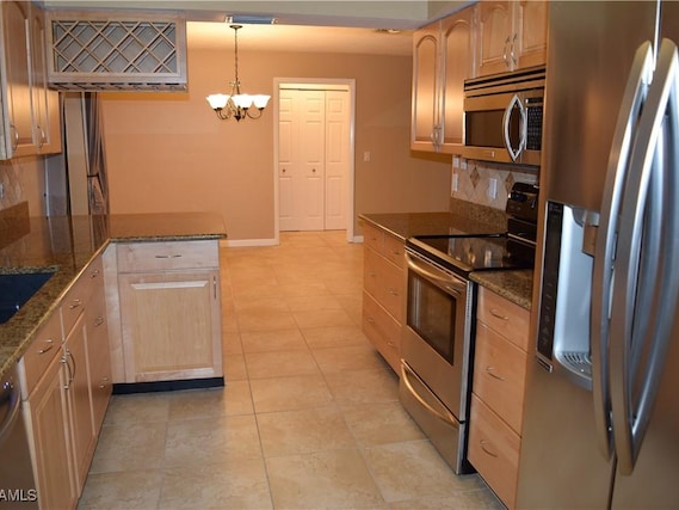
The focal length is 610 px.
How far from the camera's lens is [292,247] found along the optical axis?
763 centimetres

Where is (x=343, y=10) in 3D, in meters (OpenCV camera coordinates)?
(0.02, -1.36, 3.37)

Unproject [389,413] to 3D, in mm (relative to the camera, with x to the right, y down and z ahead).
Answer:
(262, 829, 3179)

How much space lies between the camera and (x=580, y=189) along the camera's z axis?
142 cm

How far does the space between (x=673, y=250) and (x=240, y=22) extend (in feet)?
9.40

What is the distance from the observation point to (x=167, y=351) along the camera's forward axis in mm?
3337

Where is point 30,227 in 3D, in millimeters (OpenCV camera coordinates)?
(-1744, -155, 3425)

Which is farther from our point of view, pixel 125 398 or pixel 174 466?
pixel 125 398

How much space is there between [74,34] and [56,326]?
1.90 m

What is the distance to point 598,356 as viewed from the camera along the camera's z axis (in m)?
1.30

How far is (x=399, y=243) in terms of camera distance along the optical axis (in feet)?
10.8

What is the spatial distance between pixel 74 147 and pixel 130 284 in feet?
5.13

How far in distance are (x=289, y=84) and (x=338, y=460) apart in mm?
5754

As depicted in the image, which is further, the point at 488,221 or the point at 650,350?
the point at 488,221

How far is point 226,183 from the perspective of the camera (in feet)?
24.5

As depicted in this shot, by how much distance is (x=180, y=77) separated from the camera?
3.31 metres

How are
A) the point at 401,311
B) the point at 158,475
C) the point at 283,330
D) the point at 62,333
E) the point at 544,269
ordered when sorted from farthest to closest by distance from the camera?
1. the point at 283,330
2. the point at 401,311
3. the point at 158,475
4. the point at 62,333
5. the point at 544,269

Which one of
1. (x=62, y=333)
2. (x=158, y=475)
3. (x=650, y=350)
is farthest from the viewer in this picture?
(x=158, y=475)

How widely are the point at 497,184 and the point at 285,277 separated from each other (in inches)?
121

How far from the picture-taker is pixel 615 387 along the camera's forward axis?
1.27m

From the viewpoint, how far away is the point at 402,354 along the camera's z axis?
3.22 m

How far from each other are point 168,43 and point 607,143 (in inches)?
104
